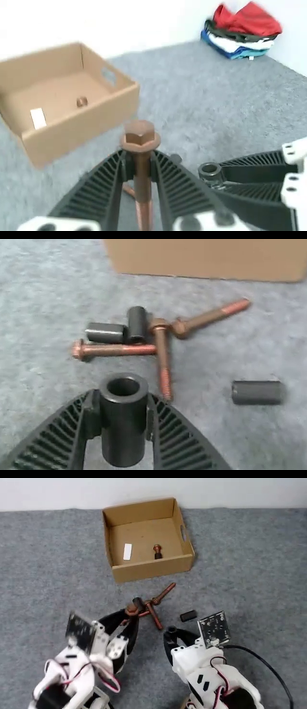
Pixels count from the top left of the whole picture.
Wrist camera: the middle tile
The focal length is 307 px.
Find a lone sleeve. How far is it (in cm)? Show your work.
Position in the image: (256, 392)
Opposite edges: (258, 381), (258, 404)
Size in the image = 404 - 381 = 23 px
Actual size ≈ 1.7 cm
Distance from the camera = focal length × actual size / size in the image = 307 × 1.7 / 23 = 22.7 cm
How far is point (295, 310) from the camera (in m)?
0.276
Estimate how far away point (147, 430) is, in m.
0.118
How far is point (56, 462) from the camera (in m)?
0.087
